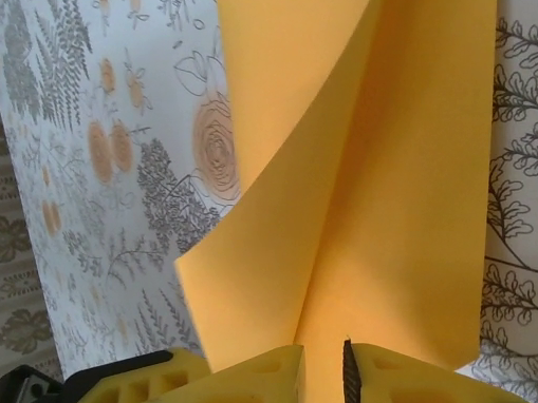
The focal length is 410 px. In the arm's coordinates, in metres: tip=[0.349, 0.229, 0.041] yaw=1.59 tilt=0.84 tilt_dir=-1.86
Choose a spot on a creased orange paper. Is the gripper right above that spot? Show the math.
Creased orange paper: pixel (359, 52)
Where the gripper would land: (386, 328)
Offset right in the picture ≈ -0.006 m
Offset up in the picture ≈ 0.069 m
Picture right, in the arm's axes = (cos(yaw), sin(yaw)) = (cos(1.59), sin(1.59)) = (-0.019, 1.000)
Picture up, in the arm's axes = (-sin(yaw), cos(yaw)) = (-1.000, -0.019)
Move = offset right × picture right + offset up × picture up = -0.006 × (-0.019, 1.000) + 0.069 × (-1.000, -0.019) = (-0.069, -0.007) m
Target = tip + move = (0.349, 0.229) + (-0.069, -0.007) = (0.280, 0.222) m
Length of the move = √((-0.069)² + (-0.007)²) = 0.069 m
Lined up (within 0.02 m)? 0.069 ≥ 0.02, so no
